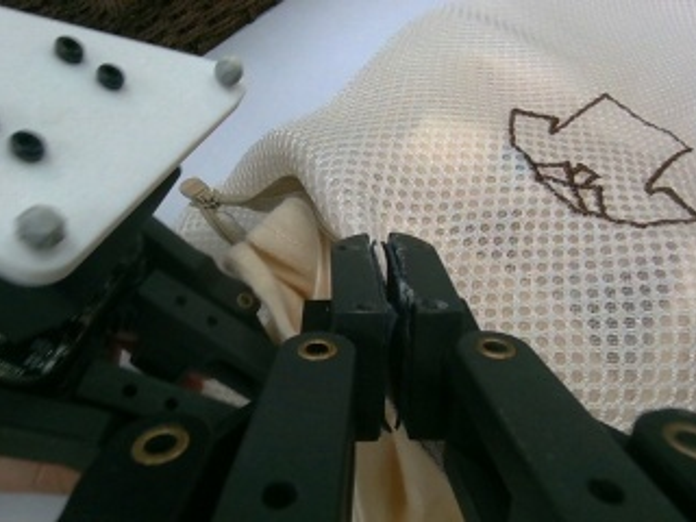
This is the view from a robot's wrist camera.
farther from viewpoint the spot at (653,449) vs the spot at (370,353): the spot at (370,353)
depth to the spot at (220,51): 34.7 cm
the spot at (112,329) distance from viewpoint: 10.1 cm
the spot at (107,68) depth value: 6.2 cm
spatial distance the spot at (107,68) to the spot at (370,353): 6.5 cm
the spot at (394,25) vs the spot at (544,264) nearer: the spot at (544,264)
